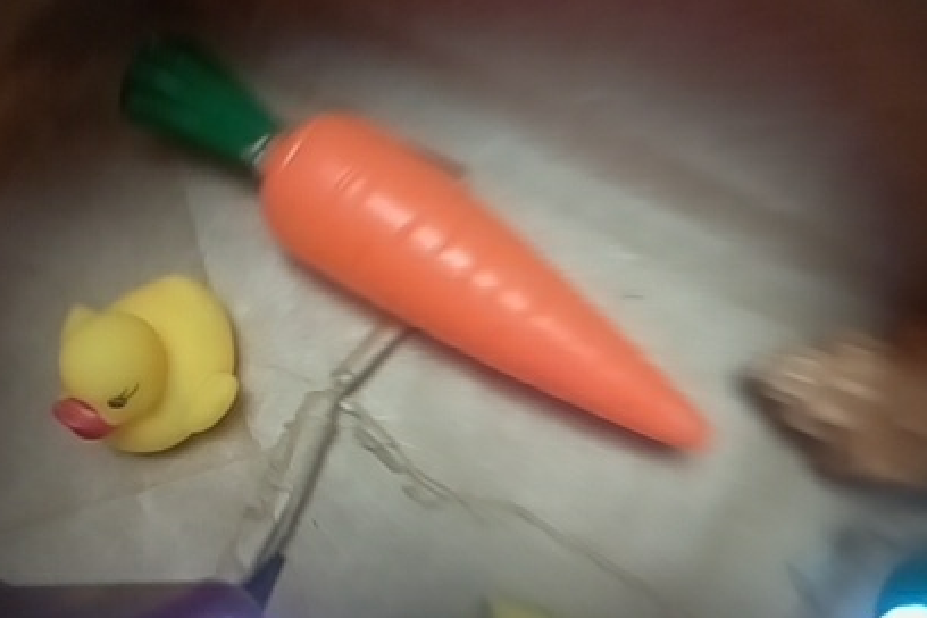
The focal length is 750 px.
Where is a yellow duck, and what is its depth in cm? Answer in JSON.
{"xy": [148, 364], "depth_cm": 13.2}
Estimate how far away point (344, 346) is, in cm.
15.7
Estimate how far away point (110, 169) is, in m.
0.159
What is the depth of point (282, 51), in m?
0.163
